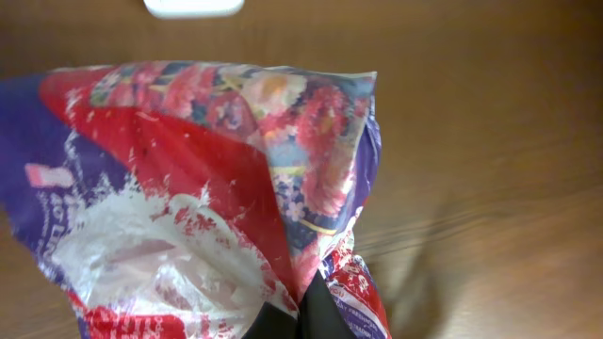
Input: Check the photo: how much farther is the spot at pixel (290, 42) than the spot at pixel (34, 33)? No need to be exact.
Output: 8cm.
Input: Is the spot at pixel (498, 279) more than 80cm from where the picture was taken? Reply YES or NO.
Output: NO.
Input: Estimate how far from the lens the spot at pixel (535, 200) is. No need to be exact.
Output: 46cm.
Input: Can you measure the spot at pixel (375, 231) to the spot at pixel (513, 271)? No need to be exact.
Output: 24cm.
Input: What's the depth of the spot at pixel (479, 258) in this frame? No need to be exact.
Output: 41cm.
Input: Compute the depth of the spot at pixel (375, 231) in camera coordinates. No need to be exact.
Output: 35cm.
